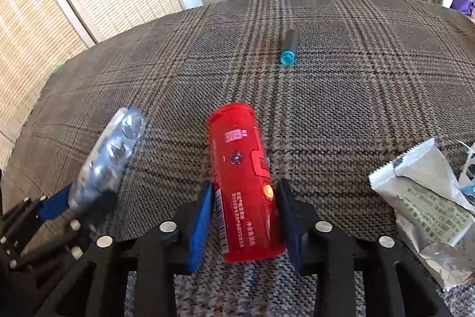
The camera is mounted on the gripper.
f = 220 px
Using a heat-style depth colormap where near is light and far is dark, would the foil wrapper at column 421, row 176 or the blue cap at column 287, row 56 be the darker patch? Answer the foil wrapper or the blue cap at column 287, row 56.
the blue cap
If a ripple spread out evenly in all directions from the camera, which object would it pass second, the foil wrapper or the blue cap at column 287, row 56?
the blue cap
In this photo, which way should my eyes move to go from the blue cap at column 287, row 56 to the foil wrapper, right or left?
right
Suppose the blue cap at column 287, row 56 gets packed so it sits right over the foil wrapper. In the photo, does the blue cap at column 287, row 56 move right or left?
right
